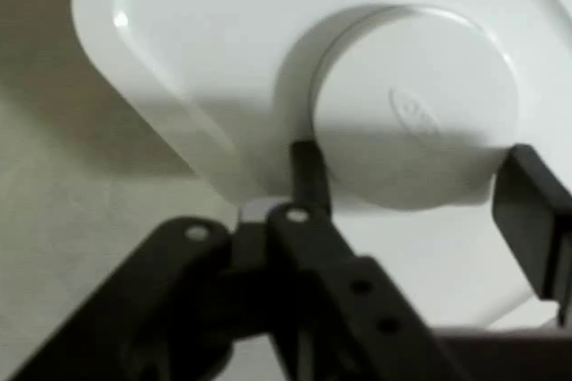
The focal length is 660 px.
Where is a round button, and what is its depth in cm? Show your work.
Location: (415, 83)
Endpoints: (312, 108), (518, 108)
Apparent size = 518 - 312 = 206 px
Actual size ~ 5.0 cm
Distance = focal length * actual size / apparent size = 660 * 5.0 / 206 = 16.0 cm
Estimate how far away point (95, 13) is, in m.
0.16
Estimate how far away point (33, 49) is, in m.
0.30
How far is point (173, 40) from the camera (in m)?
0.16
